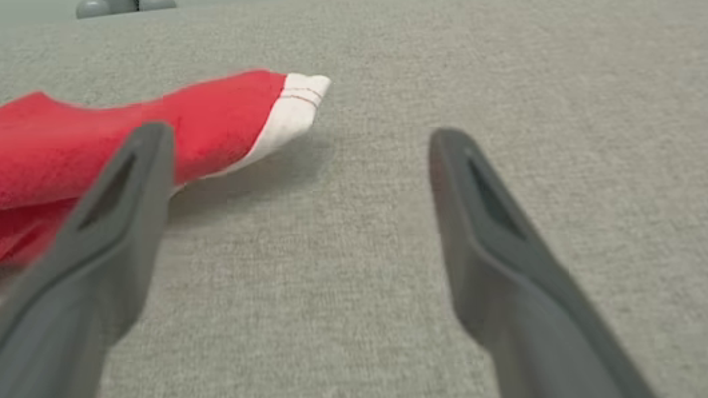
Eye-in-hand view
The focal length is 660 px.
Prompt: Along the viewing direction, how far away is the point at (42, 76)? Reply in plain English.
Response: From where the picture was taken, the point at (42, 76) is about 0.315 m away.

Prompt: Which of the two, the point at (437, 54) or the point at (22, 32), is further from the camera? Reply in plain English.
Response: As for the point at (437, 54) and the point at (22, 32), the farther away is the point at (22, 32).

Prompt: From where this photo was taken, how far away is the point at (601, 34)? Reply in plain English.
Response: The point at (601, 34) lies at roughly 0.315 m from the camera.

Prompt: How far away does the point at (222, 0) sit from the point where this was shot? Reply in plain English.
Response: The scene depth at the point at (222, 0) is 0.661 m.

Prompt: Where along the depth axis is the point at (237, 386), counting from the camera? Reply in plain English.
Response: The camera is separated from the point at (237, 386) by 0.186 m.

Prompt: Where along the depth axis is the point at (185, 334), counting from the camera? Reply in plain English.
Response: Looking through the camera, the point at (185, 334) is about 0.197 m away.

